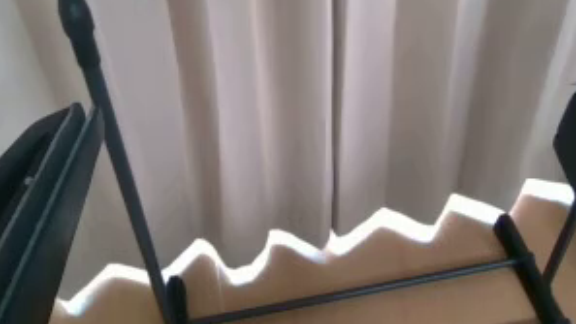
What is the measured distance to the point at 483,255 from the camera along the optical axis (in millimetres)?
1430

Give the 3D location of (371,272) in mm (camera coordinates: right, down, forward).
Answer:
(183, 242, 1412)

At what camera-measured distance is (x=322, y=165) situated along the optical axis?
1213 mm

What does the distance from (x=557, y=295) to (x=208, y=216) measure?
2.454 feet

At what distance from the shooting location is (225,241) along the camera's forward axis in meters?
1.324

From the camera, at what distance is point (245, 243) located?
1.368 meters

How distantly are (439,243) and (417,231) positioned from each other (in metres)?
0.055

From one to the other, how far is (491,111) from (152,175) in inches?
26.89

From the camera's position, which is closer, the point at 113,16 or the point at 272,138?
the point at 113,16

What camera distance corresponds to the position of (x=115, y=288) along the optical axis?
142.5 cm

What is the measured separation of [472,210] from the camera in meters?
1.499

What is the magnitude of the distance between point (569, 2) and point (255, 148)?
604 millimetres

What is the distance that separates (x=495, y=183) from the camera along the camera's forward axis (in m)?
1.425

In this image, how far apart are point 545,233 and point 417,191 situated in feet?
1.090

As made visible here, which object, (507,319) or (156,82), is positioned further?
(507,319)

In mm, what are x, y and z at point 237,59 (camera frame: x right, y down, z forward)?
(-83, -170, 1053)

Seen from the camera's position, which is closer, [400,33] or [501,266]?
[400,33]

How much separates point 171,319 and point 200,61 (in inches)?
18.05

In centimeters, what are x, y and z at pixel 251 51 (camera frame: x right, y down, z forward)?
(-6.1, -18.5, 106.4)

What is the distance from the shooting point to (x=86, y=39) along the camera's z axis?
0.696 m

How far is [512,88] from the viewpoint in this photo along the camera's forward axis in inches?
48.41
